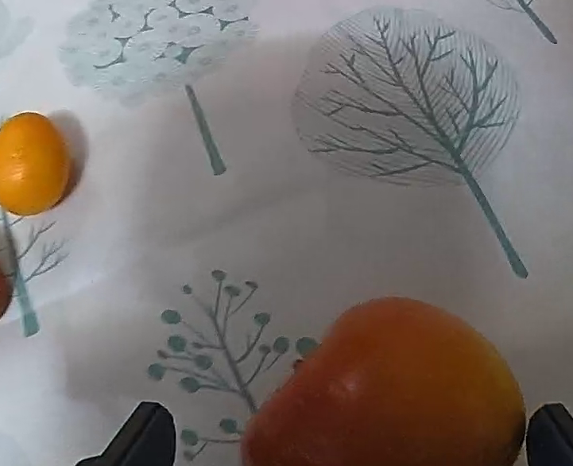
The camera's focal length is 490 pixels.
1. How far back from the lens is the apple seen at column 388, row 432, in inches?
About 3.3 inches
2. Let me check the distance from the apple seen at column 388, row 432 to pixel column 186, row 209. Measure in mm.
About 107 millimeters
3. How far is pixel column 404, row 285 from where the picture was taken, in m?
About 0.157 meters
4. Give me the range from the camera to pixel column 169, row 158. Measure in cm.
About 17.3 centimeters
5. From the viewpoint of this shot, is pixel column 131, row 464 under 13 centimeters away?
Yes
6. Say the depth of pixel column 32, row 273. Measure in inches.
About 6.2 inches
